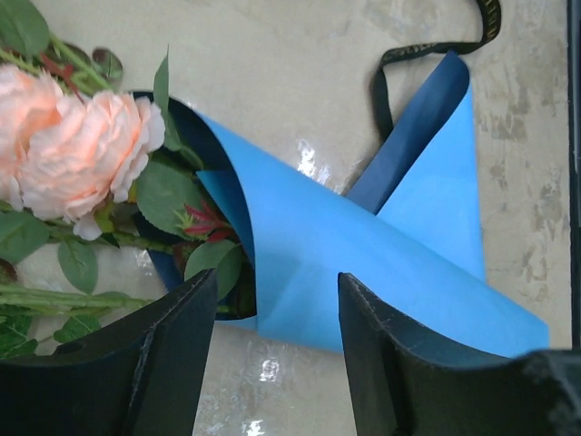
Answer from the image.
Of the peach rose at (82,153) and the blue paper cone at (363,254), the one nearer the lens is the peach rose.
Point (333,315) appears at a camera distance of 20 cm.
Looking through the camera, point (264,62) is about 28 cm away.
By my estimate, point (514,270) is 35 cm from the camera.
Point (431,88) is at a depth of 31 cm.
The estimated depth of point (147,389) from the camera is 8 cm.
The camera is separated from point (486,73) by 38 cm.
The real-world distance between the peach rose at (82,153) and the blue paper cone at (363,254) is approximately 15 cm.
